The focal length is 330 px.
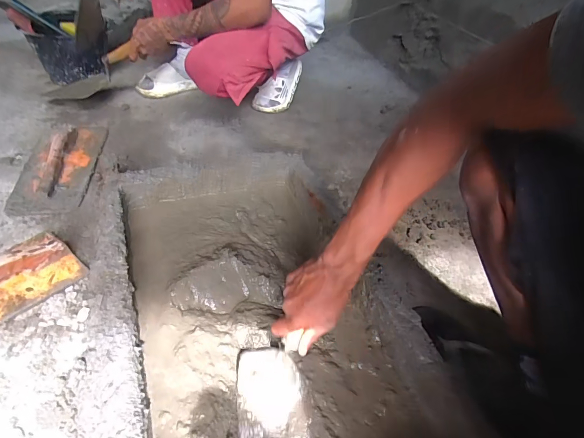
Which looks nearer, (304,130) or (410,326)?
(410,326)

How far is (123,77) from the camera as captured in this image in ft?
4.18

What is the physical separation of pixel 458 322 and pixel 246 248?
16.55 inches

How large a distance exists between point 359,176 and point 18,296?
815mm

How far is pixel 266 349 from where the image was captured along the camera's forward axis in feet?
1.65

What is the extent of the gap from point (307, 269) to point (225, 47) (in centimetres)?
64.5

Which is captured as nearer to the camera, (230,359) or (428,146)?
(428,146)

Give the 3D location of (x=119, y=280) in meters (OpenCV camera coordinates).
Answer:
(-0.258, 0.092, 0.479)

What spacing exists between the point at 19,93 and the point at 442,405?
4.804 ft

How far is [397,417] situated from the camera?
1.607 feet

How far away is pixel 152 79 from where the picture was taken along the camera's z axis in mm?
1131

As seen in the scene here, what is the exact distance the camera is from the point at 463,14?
1.13 metres

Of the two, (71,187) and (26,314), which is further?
(71,187)

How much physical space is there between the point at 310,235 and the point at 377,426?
364 mm

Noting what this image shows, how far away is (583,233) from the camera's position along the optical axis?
1.091 ft

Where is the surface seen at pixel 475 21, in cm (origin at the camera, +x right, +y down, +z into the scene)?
(56.6, -61.5, 109.5)

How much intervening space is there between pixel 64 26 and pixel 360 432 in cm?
145.1

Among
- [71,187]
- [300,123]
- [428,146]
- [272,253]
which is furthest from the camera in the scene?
[300,123]

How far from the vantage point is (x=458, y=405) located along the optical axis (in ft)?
1.45

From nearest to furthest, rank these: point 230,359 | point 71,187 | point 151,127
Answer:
1. point 230,359
2. point 71,187
3. point 151,127

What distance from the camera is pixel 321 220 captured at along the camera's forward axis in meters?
0.68

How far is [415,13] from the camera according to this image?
1.37 m

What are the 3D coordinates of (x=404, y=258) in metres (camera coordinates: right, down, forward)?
(0.241, 0.087, 0.745)
